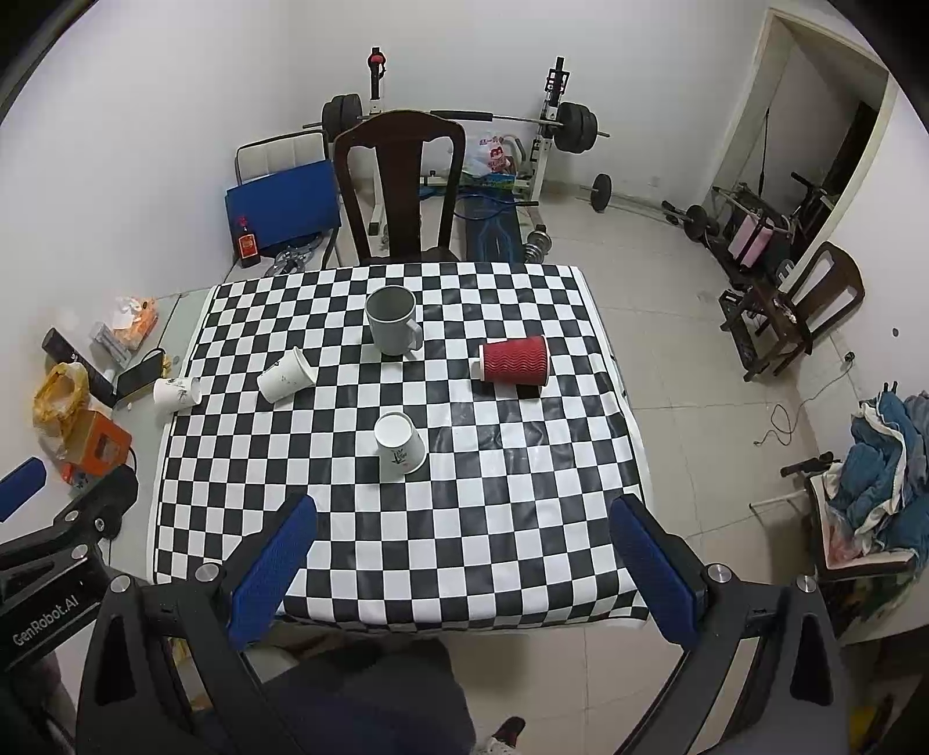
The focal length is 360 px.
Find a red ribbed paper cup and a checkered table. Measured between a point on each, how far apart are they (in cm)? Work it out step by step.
Red ribbed paper cup: at (514, 362), depth ≈ 54.8 cm
Checkered table: at (465, 552), depth ≈ 46.3 cm
Gap in the image plane ≈ 28.0 cm
Depth gap = 54.8 - 46.3 = 8.5 cm
Total distance = sqrt(gap in the image plane^2 + depth gap^2) = sqrt(28.0^2 + 8.5^2) = 29.3 cm
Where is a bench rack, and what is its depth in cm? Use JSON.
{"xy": [546, 134], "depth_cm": 160.8}
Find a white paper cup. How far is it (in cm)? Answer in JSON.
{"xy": [399, 446], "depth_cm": 44.6}
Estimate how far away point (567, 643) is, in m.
0.936
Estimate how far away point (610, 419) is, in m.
0.578
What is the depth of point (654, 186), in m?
2.143
